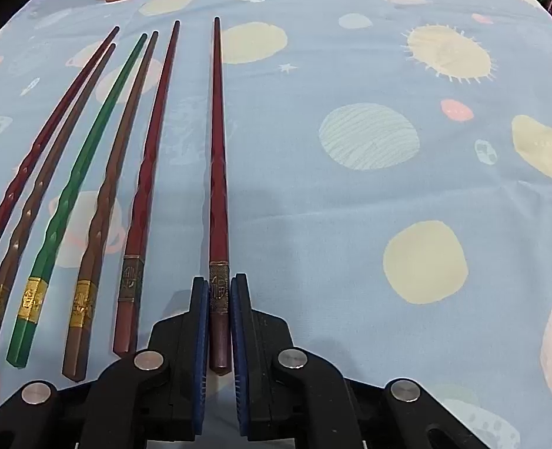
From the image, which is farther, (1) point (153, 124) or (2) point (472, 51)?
(2) point (472, 51)

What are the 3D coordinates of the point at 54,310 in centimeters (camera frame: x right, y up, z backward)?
(-8.9, -3.7, -12.7)

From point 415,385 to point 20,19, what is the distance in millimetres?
518

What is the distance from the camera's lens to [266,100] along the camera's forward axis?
7.32 inches

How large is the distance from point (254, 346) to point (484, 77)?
0.212 m

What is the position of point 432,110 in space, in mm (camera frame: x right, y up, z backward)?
(86, 58, -175)

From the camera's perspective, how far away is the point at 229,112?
0.600 ft

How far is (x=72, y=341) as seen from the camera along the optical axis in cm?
11.7

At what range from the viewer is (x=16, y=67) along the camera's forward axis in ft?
0.801

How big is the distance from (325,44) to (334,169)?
10.5cm

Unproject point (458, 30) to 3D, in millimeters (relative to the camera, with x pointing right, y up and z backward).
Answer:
(144, 140, -222)

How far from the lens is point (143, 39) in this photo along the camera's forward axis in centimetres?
23.5

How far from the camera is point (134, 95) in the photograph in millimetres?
194

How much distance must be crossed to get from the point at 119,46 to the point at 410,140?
0.219m

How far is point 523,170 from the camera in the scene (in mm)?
151

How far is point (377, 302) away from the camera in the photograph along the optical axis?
4.92 inches

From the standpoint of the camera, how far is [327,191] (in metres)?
0.152

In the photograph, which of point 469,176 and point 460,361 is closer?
point 460,361

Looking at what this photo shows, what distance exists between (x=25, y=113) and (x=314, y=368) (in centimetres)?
24.8

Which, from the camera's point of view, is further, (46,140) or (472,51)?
(472,51)

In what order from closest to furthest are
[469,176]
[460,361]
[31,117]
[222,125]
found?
[460,361] < [469,176] < [222,125] < [31,117]

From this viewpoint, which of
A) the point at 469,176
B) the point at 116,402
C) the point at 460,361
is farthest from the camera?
the point at 469,176

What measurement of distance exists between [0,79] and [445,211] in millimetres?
352
